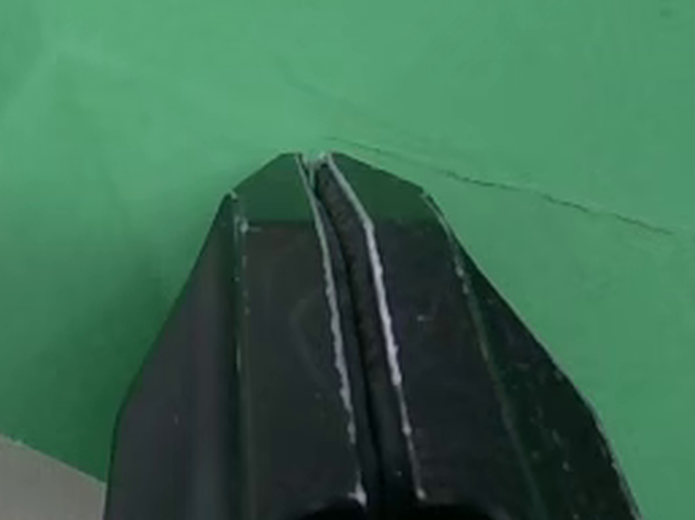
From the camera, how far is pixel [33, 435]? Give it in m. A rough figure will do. 0.10
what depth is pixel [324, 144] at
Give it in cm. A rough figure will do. 11
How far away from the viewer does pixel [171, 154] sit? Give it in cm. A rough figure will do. 10
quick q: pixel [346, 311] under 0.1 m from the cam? Yep
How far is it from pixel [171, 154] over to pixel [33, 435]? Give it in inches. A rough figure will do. 1
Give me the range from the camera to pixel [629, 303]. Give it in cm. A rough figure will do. 10
